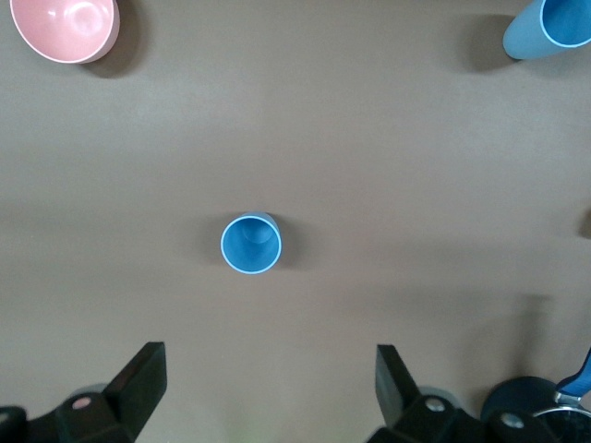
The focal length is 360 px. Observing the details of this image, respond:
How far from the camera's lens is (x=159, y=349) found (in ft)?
0.48

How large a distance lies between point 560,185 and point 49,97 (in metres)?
0.79

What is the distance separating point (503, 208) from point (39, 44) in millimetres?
714

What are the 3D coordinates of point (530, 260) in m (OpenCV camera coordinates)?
(0.374, 0.061, 0.569)

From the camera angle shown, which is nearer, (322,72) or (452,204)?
(322,72)

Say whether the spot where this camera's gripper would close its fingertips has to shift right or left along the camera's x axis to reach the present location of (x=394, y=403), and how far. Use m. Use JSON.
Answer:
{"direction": "right", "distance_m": 0.043}

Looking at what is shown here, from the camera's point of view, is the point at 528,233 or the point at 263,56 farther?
the point at 528,233

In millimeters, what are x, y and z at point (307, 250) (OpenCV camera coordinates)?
(15, 44, 576)

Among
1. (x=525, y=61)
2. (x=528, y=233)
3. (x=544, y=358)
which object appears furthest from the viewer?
(x=544, y=358)

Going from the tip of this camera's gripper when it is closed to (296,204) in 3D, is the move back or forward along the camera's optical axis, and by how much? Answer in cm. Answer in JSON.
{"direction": "forward", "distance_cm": 39.7}

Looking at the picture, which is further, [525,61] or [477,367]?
[477,367]

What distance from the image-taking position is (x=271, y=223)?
0.47 metres

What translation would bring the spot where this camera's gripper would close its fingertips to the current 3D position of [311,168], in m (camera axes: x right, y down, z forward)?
(0.032, -0.143, 0.386)

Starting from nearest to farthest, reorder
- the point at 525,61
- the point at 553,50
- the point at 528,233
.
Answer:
the point at 553,50, the point at 525,61, the point at 528,233

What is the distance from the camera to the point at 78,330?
0.61 metres

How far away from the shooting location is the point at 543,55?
1.531 feet

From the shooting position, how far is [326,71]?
521mm

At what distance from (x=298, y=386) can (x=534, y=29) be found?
0.63 meters

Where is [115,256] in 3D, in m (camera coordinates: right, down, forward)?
(-0.300, 0.055, 0.585)

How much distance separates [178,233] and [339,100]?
32.6 centimetres

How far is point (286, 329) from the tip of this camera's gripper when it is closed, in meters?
0.46

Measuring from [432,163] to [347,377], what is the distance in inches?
15.23

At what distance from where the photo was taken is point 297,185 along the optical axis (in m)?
0.56

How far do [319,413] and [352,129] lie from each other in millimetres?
494

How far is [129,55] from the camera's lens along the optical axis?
523 millimetres

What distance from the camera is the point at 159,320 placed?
0.61 meters

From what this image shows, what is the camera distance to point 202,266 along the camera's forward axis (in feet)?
1.92
